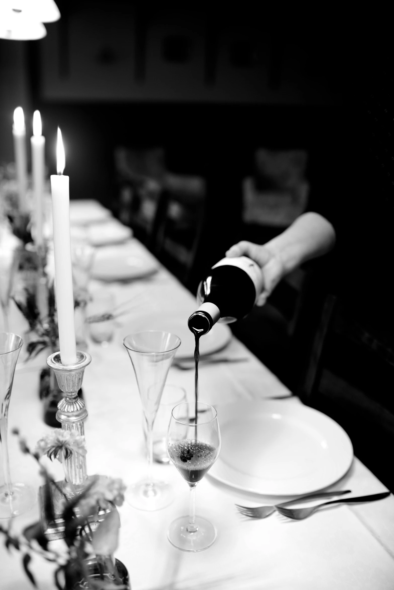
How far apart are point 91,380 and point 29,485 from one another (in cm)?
36

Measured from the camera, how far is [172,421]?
27.6 inches

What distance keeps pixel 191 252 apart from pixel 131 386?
4.17ft

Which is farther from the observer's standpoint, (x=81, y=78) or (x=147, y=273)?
(x=81, y=78)

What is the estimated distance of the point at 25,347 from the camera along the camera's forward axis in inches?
48.7

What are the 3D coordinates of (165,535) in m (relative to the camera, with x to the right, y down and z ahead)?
(-0.04, 0.34, 0.74)

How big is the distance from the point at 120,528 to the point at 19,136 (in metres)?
1.28

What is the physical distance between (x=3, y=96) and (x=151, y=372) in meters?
5.29

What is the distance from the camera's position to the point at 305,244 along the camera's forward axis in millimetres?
1393

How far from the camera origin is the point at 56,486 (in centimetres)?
54

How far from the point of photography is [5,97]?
5.30 m

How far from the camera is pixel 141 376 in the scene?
81 cm

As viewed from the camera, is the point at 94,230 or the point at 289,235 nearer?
the point at 289,235

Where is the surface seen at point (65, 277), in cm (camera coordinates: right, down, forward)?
(-16, -2, 66)

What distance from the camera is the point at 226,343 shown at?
4.36ft

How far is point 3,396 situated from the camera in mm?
729

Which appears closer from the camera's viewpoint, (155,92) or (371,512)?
(371,512)

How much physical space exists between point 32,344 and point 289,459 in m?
0.52

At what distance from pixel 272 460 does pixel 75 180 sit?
17.4ft

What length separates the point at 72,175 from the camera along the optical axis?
5.78 meters

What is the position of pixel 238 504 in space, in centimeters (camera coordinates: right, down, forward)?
(6, 32, 81)

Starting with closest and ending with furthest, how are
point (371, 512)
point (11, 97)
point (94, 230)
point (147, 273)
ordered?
point (371, 512) → point (147, 273) → point (94, 230) → point (11, 97)

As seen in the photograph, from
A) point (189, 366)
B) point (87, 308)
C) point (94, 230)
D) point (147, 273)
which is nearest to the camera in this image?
point (189, 366)
